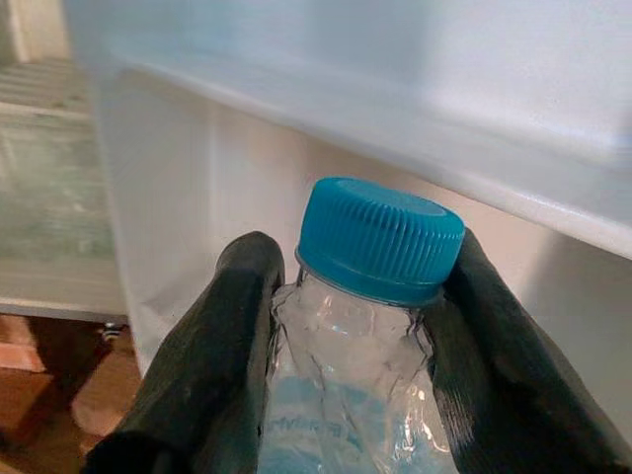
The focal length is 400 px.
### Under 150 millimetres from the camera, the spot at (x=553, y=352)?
yes

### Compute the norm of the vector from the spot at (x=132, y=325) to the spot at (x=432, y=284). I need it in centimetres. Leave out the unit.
31.3

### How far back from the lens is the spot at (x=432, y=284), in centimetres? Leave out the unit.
7.2

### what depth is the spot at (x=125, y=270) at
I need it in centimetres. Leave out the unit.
31.2

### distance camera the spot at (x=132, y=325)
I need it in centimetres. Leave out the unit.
32.6

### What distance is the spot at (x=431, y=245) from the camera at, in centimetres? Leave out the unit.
6.7

